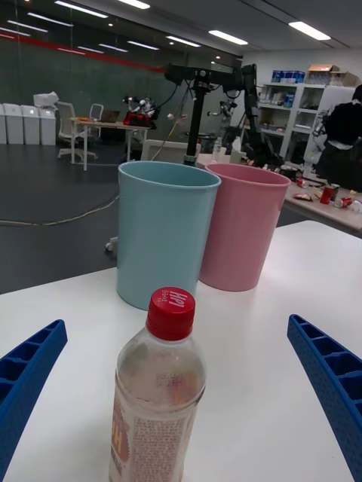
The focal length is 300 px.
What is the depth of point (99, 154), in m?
6.051
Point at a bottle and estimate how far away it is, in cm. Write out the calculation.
Position in the image: (157, 392)
Opposite edges: (115, 382), (204, 389)
Span in pixels = sqrt((204 - 115)**2 + (389 - 382)**2) = 89 px
Physical span ~ 6.2 cm
Distance from the camera = focal length * physical span / span in pixels = 300 * 6.2 / 89 = 20.9 cm
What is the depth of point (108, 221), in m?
3.040
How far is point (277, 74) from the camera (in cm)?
710.6
